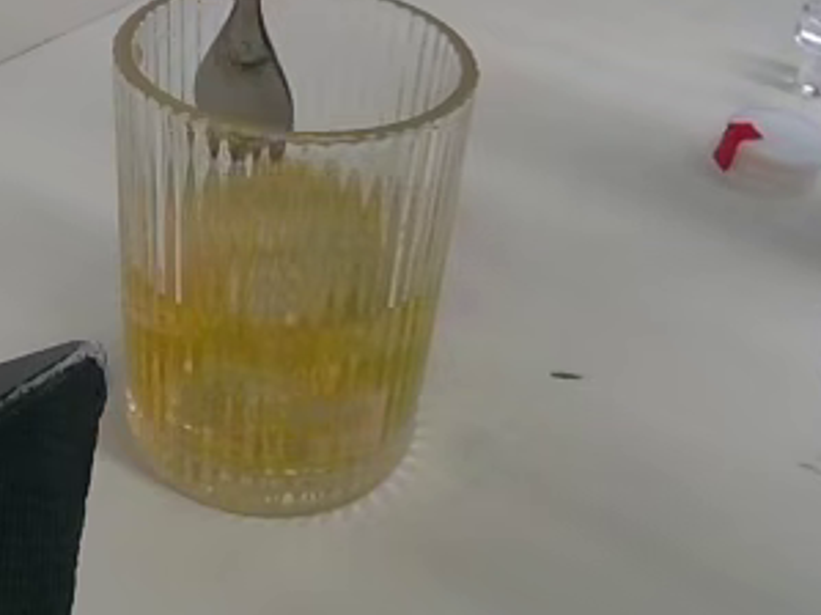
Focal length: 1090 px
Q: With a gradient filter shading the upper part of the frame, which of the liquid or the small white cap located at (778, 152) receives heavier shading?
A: the small white cap
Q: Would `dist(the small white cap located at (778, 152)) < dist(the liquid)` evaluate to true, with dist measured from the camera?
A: no
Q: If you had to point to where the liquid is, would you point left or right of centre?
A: left
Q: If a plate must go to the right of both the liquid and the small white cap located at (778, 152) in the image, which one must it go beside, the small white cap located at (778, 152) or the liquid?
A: the small white cap
